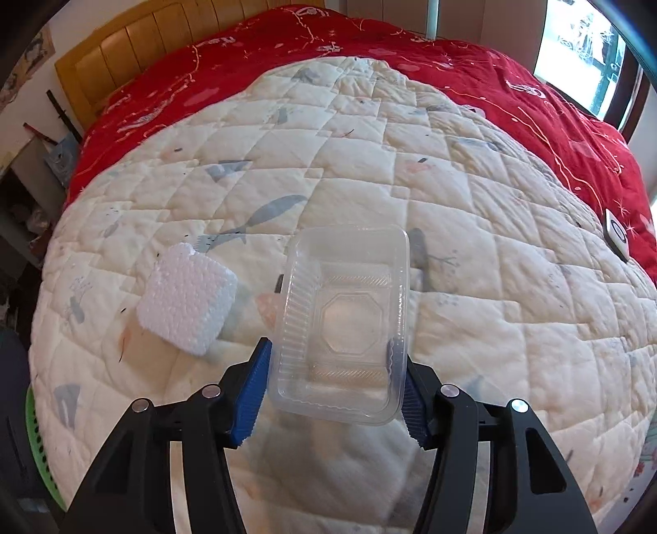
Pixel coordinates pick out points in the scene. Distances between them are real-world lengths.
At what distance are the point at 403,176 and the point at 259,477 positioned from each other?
249 mm

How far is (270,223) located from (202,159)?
5.88 inches

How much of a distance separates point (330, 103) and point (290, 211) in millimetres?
234

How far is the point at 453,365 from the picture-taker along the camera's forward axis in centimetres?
12.2

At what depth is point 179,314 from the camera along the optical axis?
0.131 m

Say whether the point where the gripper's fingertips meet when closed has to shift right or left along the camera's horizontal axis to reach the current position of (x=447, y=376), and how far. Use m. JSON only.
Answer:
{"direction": "right", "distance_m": 0.064}

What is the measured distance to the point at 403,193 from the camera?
0.194 meters

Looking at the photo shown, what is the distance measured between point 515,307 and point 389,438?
0.392 ft

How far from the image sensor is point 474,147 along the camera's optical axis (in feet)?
0.771

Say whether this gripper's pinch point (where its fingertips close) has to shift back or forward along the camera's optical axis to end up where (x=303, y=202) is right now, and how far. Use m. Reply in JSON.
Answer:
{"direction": "forward", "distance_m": 0.063}

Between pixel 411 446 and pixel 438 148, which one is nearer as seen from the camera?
pixel 411 446

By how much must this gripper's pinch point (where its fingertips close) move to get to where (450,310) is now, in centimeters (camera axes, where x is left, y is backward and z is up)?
(-7.4, -1.2, 1.8)

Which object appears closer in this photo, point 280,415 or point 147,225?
point 280,415

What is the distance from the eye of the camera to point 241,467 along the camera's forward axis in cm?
10.8

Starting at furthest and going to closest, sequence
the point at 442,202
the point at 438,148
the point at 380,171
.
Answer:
the point at 438,148, the point at 380,171, the point at 442,202

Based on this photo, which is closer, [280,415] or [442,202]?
[280,415]

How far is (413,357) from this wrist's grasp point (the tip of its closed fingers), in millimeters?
47

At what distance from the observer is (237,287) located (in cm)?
16.2

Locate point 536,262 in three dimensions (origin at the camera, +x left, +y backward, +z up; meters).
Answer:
(-0.173, -0.155, 0.014)

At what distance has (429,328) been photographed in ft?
0.449

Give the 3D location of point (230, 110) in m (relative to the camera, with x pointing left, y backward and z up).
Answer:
(0.143, -0.292, 0.249)

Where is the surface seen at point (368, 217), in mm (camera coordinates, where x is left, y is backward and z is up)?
(-30, -181, 46)

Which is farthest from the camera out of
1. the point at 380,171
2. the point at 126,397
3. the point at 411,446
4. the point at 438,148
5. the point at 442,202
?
the point at 438,148

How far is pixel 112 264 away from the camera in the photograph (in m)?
0.178

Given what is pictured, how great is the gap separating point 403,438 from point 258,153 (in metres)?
0.273

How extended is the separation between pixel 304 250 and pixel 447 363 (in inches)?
3.94

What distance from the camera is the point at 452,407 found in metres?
0.063
